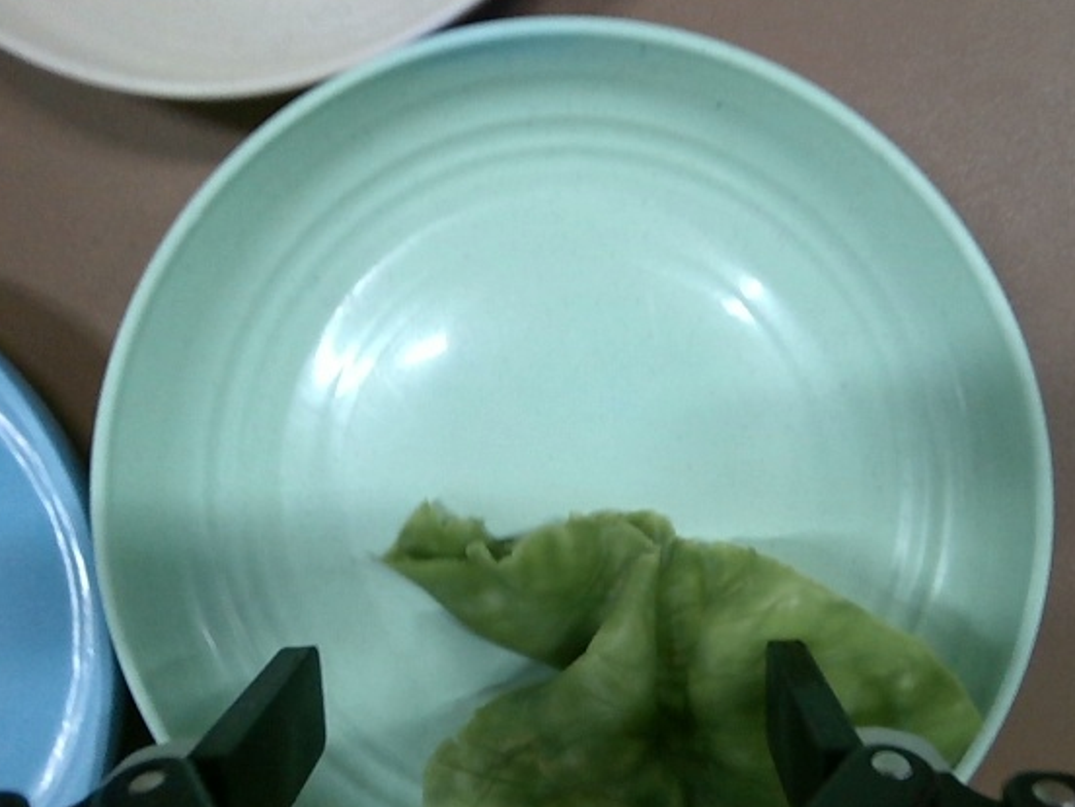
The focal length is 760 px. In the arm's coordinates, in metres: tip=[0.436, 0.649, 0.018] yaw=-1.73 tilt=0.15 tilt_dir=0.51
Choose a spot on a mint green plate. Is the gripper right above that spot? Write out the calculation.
Mint green plate: at (554, 258)
Where the gripper would land: (547, 653)
Offset right in the image ≈ 0.002 m
Offset up in the image ≈ 0.087 m
Image right, in the arm's axes = (cos(yaw), sin(yaw)) = (cos(-1.73), sin(-1.73)) = (-0.159, -0.987)
Image up, in the arm's axes = (-sin(yaw), cos(yaw)) = (0.987, -0.159)
Move = offset right × image right + offset up × image up = 0.002 × (-0.159, -0.987) + 0.087 × (0.987, -0.159) = (0.086, -0.016) m
Goal = tip + move = (0.436, 0.649) + (0.086, -0.016) = (0.522, 0.633) m
Length of the move = √(0.086² + (-0.016)²) = 0.087 m
Lined up (within 0.02 m)? 0.087 ≥ 0.02, so no
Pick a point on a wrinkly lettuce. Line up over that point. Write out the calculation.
Wrinkly lettuce: at (670, 689)
Where the gripper would land: (547, 653)
Offset right in the image ≈ 0.027 m
Offset up in the image ≈ -0.003 m
Image right, in the arm's axes = (cos(yaw), sin(yaw)) = (cos(-1.73), sin(-1.73)) = (-0.159, -0.987)
Image up, in the arm's axes = (-sin(yaw), cos(yaw)) = (0.987, -0.159)
Move = offset right × image right + offset up × image up = 0.027 × (-0.159, -0.987) + (-0.003) × (0.987, -0.159) = (-0.007, -0.026) m
Goal = tip + move = (0.436, 0.649) + (-0.007, -0.026) = (0.429, 0.623) m
Length of the move = √((-0.007)² + (-0.026)²) = 0.027 m
Already lined up (within 0.02 m)? 0.027 ≥ 0.02, so no
